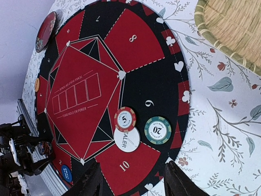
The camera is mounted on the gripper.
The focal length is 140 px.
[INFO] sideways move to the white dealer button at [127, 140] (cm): left: 0.7
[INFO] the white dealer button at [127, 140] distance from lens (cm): 20.9
